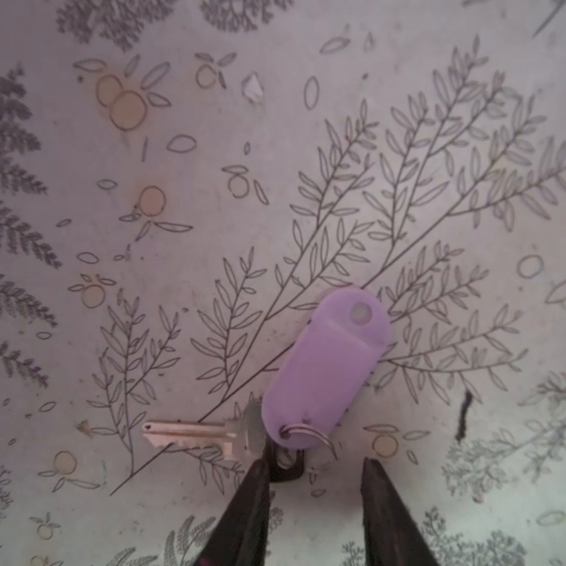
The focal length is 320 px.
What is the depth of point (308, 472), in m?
0.099
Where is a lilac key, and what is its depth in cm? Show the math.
Position in the image: (340, 345)
Edges: (279, 444), (371, 295)
Span in the image = sqrt((371 - 279)^2 + (444 - 295)^2) = 175 px
Actual span: about 5.1 cm
Depth = focal length * actual span / span in the image = 320 * 5.1 / 175 = 9.3 cm
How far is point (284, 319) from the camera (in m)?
0.094
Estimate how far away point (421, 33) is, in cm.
8.1
